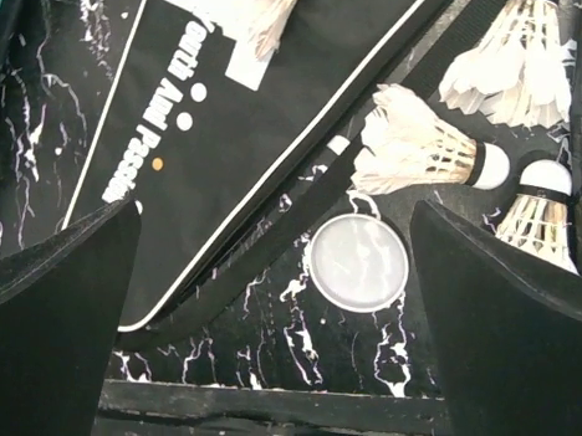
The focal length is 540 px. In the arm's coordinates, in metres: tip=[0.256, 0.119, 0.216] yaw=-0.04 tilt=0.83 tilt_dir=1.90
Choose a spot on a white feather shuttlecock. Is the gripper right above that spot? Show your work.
White feather shuttlecock: pixel (532, 227)
Where the gripper would land: (381, 153)
Offset right in the picture ≈ 0.078 m
Offset up in the picture ≈ -0.038 m
Picture right, in the arm's axes = (cos(yaw), sin(yaw)) = (cos(-0.04), sin(-0.04)) = (0.999, -0.040)
Picture up, in the arm's axes = (-sin(yaw), cos(yaw)) = (0.040, 0.999)
Move = offset right · picture right + offset up · picture up = 0.078 · (0.999, -0.040) + (-0.038) · (0.040, 0.999) = (0.076, -0.041) m
Goal = tip + move = (0.256, 0.119) + (0.076, -0.041) = (0.332, 0.078) m
Distance to move = √(0.076² + (-0.041)²) = 0.086 m
Lined up (within 0.02 m)? 0.086 ≥ 0.02, so no
